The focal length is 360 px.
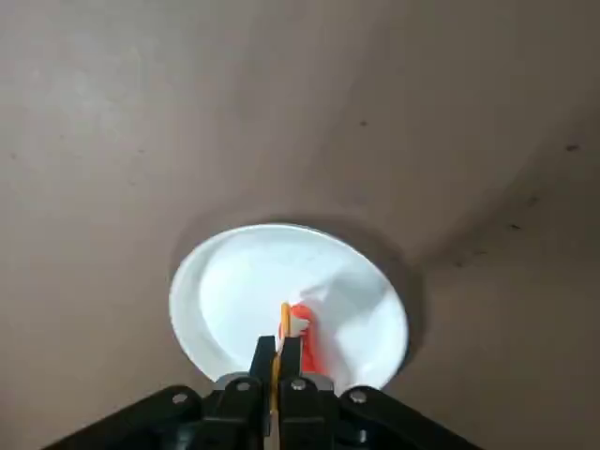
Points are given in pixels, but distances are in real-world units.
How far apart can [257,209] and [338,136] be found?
78mm

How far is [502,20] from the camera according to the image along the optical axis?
0.624ft

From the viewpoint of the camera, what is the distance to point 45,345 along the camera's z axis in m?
0.366

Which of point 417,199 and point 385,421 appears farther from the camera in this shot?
point 417,199

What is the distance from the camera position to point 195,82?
0.229 meters

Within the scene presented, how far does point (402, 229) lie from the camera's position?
25.0cm

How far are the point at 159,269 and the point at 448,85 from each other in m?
0.251

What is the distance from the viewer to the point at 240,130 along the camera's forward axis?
0.783 feet

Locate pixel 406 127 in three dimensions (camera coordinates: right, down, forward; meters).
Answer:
(0.064, -0.061, 0.221)

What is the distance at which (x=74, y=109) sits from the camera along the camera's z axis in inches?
9.85

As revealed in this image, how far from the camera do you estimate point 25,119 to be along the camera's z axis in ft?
0.851

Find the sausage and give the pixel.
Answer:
[307,348]

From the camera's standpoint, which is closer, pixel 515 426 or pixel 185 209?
pixel 185 209

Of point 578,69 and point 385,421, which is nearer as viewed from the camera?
point 385,421

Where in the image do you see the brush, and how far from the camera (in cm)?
[285,326], 18.7 cm

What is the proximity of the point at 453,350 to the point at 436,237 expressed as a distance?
0.103 meters

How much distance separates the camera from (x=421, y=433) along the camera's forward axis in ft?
0.287

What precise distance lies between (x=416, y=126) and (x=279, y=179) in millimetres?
94

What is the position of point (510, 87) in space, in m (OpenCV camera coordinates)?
(0.118, -0.079, 0.203)
